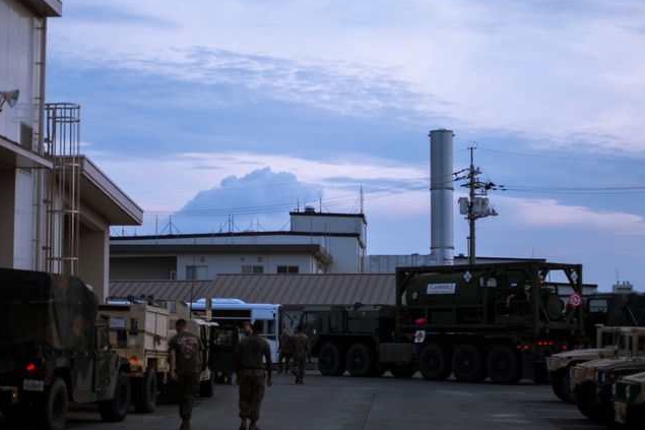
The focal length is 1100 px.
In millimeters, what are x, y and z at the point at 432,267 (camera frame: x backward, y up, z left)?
(-36658, -1756, -3647)

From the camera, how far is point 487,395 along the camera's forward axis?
2761cm

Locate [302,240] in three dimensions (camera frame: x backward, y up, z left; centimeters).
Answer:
(-7145, -165, 132)

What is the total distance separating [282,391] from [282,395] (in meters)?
1.71

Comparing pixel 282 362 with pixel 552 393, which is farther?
pixel 282 362

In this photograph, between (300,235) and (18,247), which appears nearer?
(18,247)

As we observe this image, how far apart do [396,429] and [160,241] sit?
56643mm

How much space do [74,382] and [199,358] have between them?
193cm

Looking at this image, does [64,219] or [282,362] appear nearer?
[64,219]

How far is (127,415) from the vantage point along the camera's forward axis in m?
20.5

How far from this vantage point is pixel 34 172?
2714cm

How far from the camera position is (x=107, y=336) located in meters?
18.4

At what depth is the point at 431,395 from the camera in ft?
89.4

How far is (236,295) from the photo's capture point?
192 feet

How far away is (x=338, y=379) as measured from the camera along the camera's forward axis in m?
35.7

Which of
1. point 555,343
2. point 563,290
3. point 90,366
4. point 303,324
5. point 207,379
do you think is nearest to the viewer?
point 90,366

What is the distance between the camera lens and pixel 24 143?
2667 centimetres

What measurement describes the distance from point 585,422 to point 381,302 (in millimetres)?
38180

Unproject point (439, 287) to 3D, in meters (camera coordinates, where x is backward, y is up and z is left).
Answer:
(-35.95, -2.35, -3.81)

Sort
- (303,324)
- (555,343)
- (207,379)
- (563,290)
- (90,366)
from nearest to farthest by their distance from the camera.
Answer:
1. (90,366)
2. (207,379)
3. (555,343)
4. (303,324)
5. (563,290)

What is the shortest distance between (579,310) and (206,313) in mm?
11583

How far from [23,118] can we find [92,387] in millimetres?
11225

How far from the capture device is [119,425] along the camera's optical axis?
1820cm
